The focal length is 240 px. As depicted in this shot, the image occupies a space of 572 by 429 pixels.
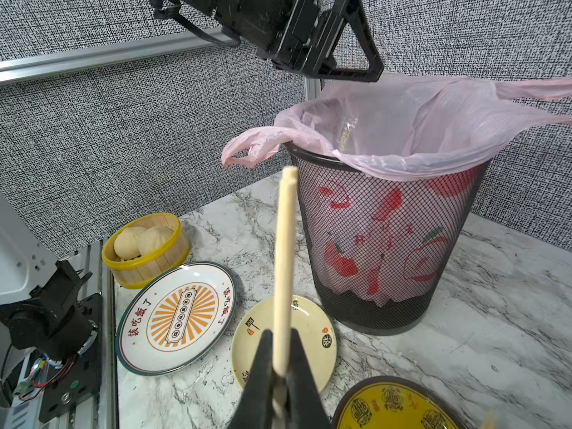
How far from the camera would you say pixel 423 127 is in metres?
0.319

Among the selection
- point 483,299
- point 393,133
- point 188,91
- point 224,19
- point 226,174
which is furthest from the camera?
point 226,174

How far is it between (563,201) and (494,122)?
14.33 inches

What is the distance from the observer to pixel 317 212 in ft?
0.955

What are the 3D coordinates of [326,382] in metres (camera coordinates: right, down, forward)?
(0.051, 0.200, 0.313)

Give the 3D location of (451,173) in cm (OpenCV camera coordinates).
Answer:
(13.0, -3.1, 19.1)

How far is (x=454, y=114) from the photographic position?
0.277 meters

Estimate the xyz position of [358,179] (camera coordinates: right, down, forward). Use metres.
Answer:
(0.065, -0.030, 0.220)

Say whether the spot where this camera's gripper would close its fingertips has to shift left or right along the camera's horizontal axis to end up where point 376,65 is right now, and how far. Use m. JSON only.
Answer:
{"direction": "right", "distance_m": 0.083}

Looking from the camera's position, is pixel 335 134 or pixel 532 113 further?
pixel 335 134

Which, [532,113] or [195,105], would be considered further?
[195,105]

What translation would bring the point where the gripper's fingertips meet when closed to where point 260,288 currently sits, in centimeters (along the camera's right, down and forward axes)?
(-4.9, 8.2, 36.5)

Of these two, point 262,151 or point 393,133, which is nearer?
point 262,151

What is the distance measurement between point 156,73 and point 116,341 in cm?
56.5

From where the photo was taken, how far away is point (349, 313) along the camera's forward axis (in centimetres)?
36.1

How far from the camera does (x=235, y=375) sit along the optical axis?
32.6cm

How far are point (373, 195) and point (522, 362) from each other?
30.6cm

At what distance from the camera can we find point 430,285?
0.319m

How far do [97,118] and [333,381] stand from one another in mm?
709

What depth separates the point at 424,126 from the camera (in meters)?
0.318

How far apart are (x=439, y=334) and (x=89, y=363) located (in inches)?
21.25

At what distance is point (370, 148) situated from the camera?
13.73 inches

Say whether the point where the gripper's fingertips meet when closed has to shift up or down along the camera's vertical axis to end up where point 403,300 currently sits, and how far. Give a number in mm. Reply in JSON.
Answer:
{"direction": "down", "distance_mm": 57}

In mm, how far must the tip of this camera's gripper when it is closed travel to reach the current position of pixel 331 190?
175

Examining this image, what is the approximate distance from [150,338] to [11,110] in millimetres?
528

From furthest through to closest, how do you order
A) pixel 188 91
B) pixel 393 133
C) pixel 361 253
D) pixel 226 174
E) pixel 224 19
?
pixel 226 174, pixel 188 91, pixel 393 133, pixel 361 253, pixel 224 19

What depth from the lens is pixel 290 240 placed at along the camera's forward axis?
0.208ft
